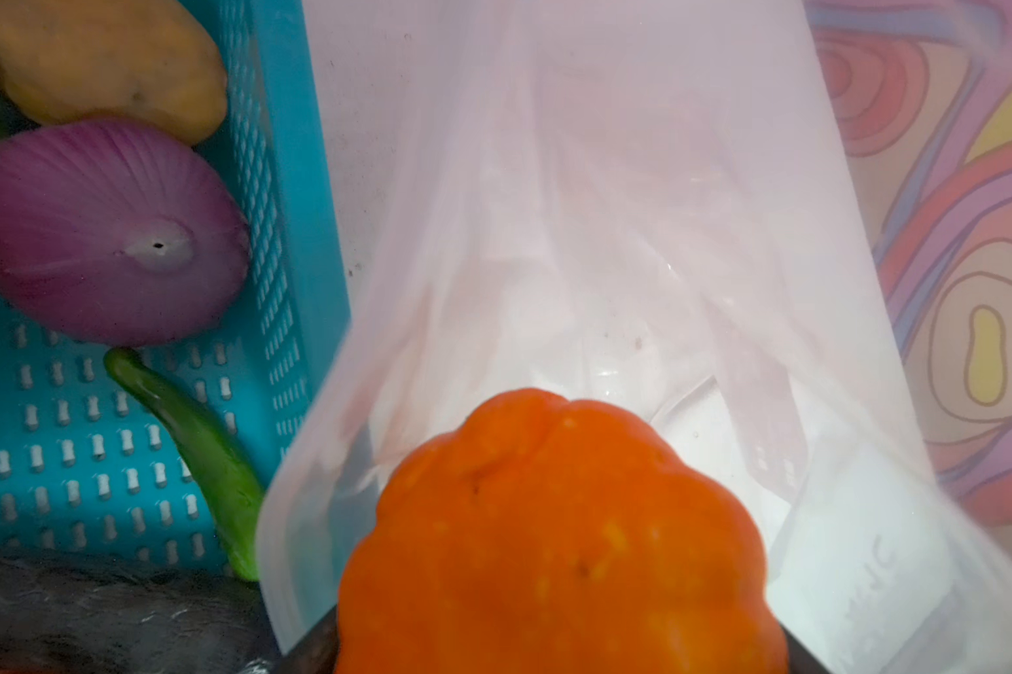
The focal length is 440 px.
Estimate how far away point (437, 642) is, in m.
0.063
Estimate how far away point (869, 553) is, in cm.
39.4
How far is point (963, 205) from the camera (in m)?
0.424
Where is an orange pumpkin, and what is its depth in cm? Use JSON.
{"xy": [553, 573], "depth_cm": 6.2}
